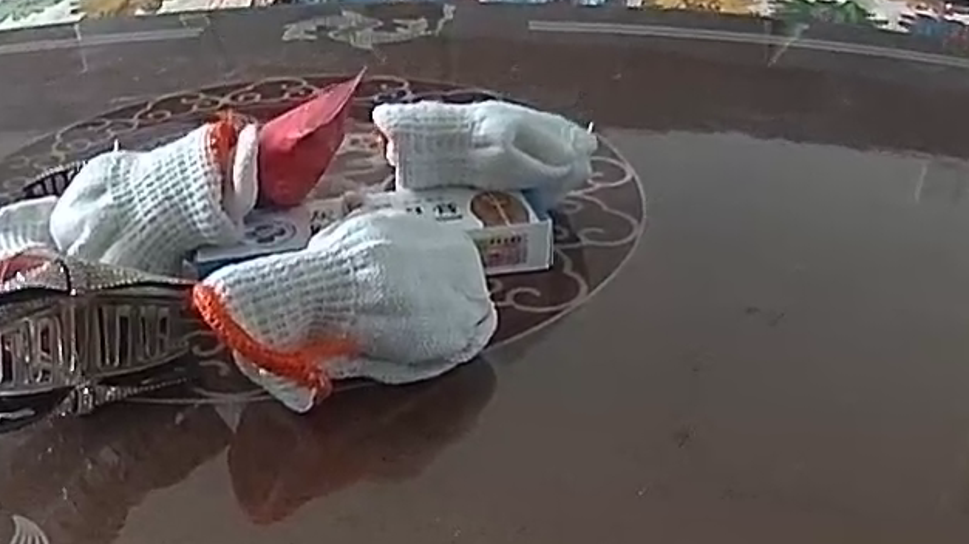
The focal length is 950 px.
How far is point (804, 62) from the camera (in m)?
0.598
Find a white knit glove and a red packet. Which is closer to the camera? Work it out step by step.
White knit glove: pixel (388, 291), depth ≈ 30.4 cm
Red packet: pixel (292, 150), depth ≈ 35.5 cm
Compare the depths: 30.4 < 35.5
Closer to the camera: white knit glove
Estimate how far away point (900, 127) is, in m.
0.505
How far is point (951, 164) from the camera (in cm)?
46.0
